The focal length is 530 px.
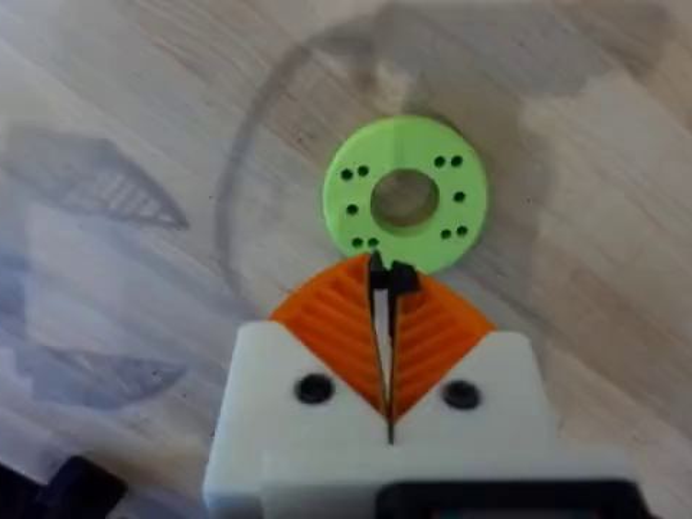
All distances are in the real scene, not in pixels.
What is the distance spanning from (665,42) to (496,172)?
0.104 metres

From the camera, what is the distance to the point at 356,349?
165 mm

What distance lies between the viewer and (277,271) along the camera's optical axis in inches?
12.55

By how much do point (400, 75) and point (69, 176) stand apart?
192 mm

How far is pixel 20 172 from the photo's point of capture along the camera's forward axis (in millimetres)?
305

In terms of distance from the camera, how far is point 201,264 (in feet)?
1.049

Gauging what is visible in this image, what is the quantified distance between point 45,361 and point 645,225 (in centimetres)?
38.0

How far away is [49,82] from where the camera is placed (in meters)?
0.285

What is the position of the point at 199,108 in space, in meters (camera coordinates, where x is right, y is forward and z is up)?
(-0.078, 0.285, 0.080)

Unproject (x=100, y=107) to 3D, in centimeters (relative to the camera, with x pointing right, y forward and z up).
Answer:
(-13.1, 28.8, 8.1)

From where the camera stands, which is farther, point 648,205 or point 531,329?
point 531,329

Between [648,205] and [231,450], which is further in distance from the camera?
[648,205]

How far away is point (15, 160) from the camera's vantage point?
30.3 cm

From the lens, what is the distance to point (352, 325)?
0.171 metres

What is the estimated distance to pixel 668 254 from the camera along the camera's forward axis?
11.76 inches

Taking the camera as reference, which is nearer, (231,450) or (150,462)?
(231,450)

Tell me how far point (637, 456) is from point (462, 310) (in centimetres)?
26.9

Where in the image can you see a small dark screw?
(388,278)
